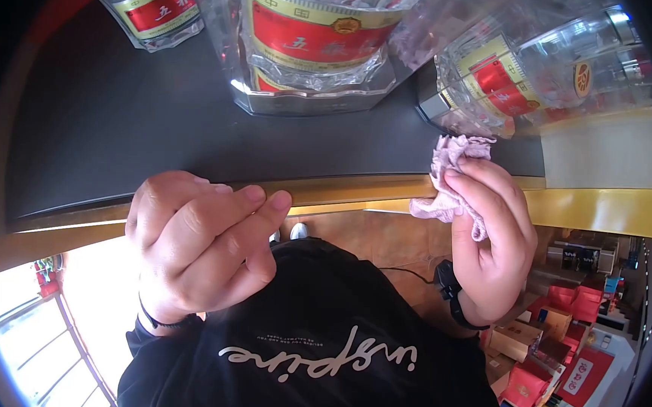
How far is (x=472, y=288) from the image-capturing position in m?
0.170

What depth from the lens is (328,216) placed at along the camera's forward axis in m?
1.495

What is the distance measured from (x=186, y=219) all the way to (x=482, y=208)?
183 millimetres

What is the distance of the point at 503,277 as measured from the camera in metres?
0.136

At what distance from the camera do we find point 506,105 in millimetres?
120

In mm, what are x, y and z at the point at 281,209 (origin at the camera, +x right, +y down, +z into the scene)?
(-27, 4, 141)

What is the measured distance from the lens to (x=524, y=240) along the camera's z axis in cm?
12.7

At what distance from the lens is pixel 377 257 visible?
5.241ft

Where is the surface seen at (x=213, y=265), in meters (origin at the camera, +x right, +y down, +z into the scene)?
(-0.058, 0.032, 0.107)

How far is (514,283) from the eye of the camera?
0.139 metres

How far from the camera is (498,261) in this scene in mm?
137

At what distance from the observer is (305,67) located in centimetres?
10.5

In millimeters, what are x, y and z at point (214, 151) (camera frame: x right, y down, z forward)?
(-75, -35, 140)
